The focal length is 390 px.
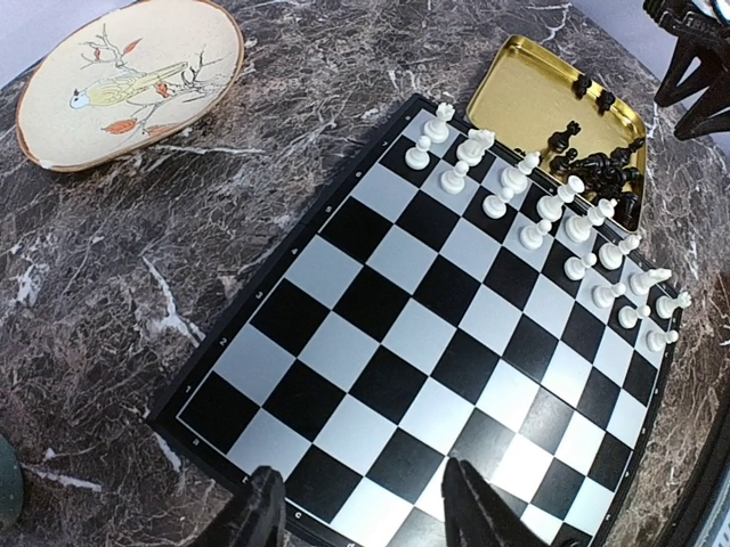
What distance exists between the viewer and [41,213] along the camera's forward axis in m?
0.219

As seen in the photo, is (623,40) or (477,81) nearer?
(477,81)

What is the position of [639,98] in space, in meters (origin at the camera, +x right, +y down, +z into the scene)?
(0.346, -0.215, 0.356)

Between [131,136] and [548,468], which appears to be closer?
[548,468]

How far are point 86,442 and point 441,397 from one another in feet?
0.685

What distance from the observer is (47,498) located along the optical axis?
0.527 ft

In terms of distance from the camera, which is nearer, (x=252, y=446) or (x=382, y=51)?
(x=252, y=446)

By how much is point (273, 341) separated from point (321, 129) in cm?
15.6

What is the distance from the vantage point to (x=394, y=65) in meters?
0.302

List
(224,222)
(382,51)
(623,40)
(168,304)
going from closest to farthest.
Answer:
(168,304) → (224,222) → (382,51) → (623,40)

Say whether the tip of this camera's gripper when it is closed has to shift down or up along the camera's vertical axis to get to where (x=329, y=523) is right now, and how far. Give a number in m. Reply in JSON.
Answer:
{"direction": "down", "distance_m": 0.072}

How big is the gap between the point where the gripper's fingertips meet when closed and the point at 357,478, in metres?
0.100

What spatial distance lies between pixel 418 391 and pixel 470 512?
133 mm

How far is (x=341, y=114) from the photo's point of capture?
0.275 metres

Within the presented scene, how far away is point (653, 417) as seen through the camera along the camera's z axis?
0.209 m

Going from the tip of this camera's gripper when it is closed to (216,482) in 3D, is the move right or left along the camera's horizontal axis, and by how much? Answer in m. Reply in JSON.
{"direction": "left", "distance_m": 0.073}

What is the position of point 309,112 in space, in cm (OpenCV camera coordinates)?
(-3.4, -12.0, 27.2)

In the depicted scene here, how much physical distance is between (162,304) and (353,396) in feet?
0.403

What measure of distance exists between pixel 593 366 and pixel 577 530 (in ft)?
0.351

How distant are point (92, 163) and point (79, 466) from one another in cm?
19.0

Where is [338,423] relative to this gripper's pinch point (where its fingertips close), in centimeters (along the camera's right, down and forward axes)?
(-1.1, 2.1, 9.6)

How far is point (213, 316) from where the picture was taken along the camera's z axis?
0.706 feet

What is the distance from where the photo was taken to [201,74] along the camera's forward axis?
10.26 inches

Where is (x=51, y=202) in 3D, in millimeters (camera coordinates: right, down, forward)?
(-221, -53, 223)

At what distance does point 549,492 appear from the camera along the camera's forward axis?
186mm

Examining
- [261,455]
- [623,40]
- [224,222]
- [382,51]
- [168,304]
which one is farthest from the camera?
[623,40]

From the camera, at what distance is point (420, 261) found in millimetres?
224
